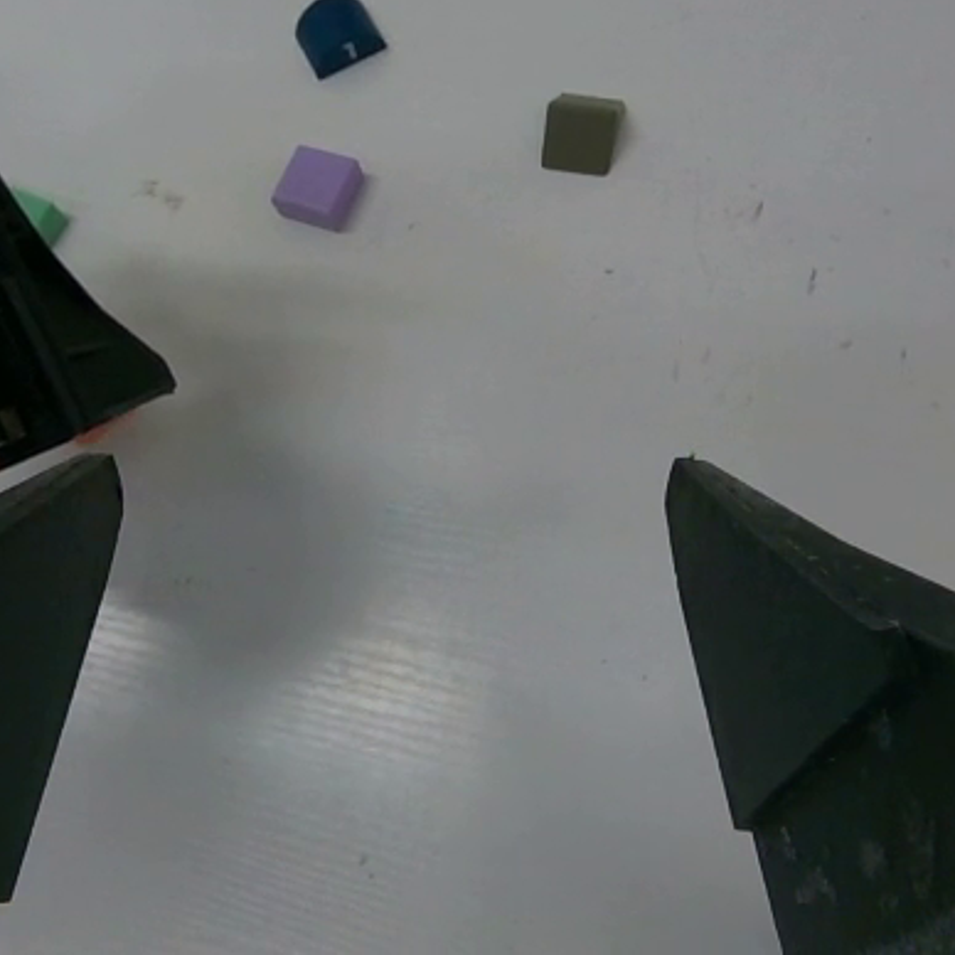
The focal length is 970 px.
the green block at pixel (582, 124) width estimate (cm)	2.9
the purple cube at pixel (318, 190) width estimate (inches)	1.3
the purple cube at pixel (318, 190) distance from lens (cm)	41.2
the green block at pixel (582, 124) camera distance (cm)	40.5
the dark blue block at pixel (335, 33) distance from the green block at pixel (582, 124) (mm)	126
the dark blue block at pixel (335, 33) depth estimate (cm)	44.5
